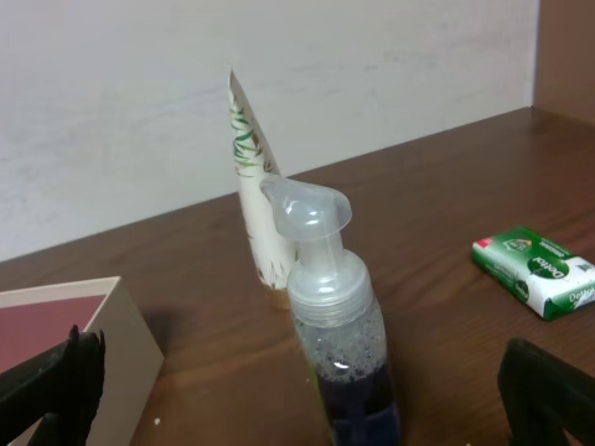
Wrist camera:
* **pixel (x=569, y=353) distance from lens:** 27cm
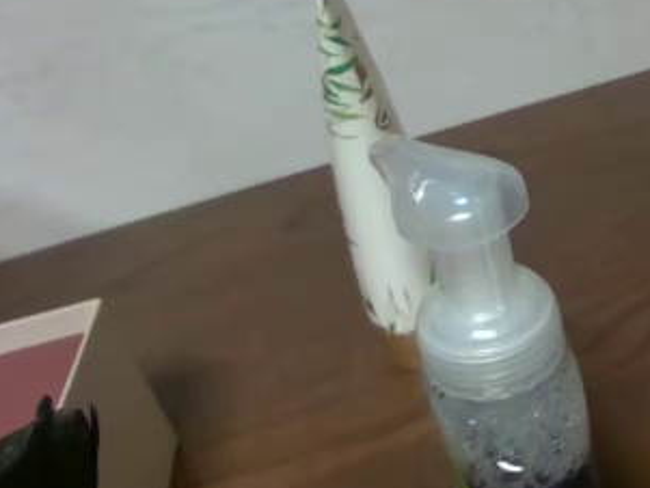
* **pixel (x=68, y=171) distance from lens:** 62cm
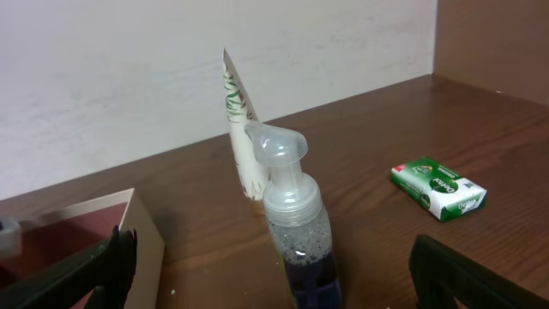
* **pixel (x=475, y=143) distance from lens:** 41cm
